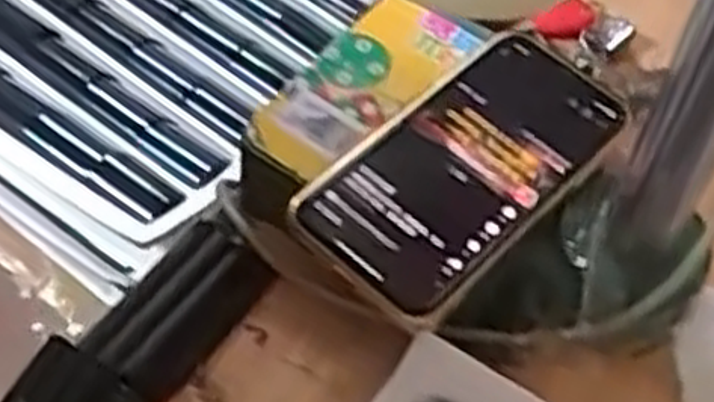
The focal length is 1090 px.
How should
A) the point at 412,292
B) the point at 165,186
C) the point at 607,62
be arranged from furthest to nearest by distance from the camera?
the point at 165,186
the point at 607,62
the point at 412,292

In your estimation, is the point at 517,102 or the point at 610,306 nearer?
the point at 610,306

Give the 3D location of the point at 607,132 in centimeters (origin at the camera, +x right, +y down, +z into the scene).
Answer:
(11.0, -3.0, 47.0)

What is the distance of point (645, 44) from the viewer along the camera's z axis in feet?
1.909

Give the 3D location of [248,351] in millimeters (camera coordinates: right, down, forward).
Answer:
(-45, 63, 464)

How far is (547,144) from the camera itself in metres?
0.459

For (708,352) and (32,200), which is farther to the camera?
(32,200)

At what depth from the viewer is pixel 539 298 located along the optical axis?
449 millimetres

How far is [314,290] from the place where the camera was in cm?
47.0

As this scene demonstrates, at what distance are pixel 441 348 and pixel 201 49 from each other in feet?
1.506

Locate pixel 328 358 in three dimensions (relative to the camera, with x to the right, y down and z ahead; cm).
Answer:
(-1.2, 6.6, 46.1)

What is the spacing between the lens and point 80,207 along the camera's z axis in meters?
0.742

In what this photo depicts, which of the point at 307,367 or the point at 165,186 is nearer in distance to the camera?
the point at 307,367

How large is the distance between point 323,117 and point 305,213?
0.188 feet

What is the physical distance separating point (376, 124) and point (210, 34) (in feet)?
1.285

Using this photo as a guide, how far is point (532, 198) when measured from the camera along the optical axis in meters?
0.446

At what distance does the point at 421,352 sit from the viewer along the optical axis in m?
0.429

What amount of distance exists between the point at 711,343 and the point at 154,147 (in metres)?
0.454

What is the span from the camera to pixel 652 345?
0.462 metres

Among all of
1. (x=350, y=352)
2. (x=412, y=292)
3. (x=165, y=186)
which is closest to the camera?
(x=412, y=292)

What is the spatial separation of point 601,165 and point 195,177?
363 millimetres

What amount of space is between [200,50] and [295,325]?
0.409 metres

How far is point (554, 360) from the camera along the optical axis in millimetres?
459
